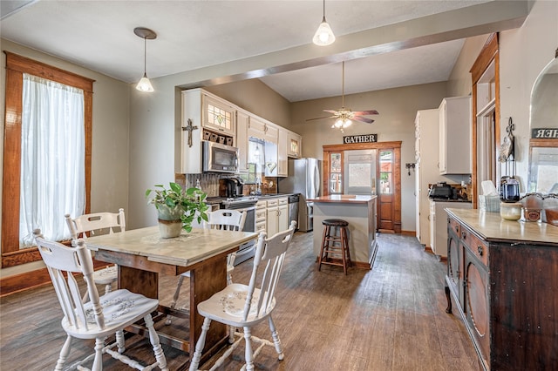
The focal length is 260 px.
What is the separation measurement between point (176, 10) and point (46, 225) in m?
2.94

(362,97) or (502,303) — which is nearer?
(502,303)

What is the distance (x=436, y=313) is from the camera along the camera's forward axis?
7.79 ft

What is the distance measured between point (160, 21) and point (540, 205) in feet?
11.7

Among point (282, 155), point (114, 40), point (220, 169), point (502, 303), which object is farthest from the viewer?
point (282, 155)

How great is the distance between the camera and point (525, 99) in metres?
2.08

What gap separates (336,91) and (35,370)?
6554 mm

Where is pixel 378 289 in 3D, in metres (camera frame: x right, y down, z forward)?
(1.12, 1.17, 2.91)

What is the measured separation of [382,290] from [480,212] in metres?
1.28

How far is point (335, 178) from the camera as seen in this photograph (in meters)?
6.78

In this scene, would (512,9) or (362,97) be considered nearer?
(512,9)

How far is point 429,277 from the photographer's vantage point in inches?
128

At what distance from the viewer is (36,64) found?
3051 mm

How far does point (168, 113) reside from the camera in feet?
12.4

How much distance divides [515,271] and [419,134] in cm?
393

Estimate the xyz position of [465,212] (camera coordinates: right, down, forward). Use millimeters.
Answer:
(1643, 235, 2283)

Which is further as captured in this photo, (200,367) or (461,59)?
(461,59)

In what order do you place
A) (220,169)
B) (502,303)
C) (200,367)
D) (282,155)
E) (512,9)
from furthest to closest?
(282,155) > (220,169) > (512,9) > (200,367) > (502,303)

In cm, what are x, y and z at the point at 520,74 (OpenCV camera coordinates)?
(202, -93, 216)

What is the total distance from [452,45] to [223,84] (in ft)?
12.5

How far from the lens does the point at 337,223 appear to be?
3.49 m

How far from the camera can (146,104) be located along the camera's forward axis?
3.96 m

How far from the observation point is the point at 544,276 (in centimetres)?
119
